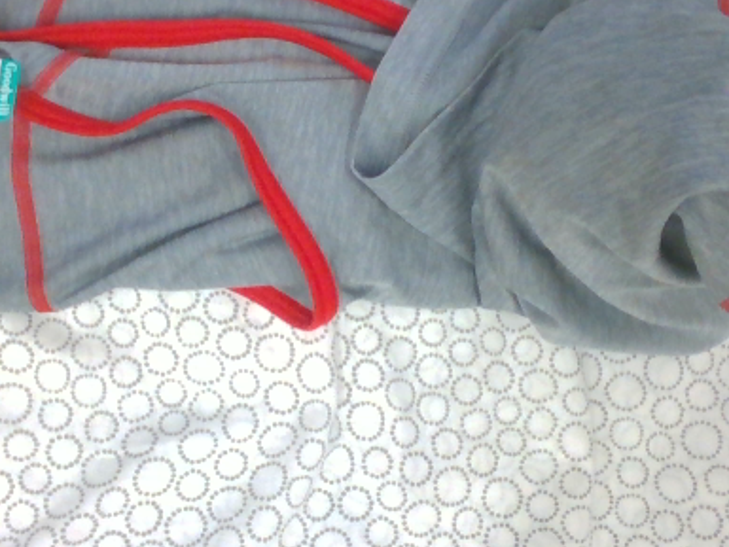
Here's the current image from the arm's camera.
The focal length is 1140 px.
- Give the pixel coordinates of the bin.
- bin not visible
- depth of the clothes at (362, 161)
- 48.5 cm
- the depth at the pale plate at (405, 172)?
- not found
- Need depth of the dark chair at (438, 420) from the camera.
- not in view
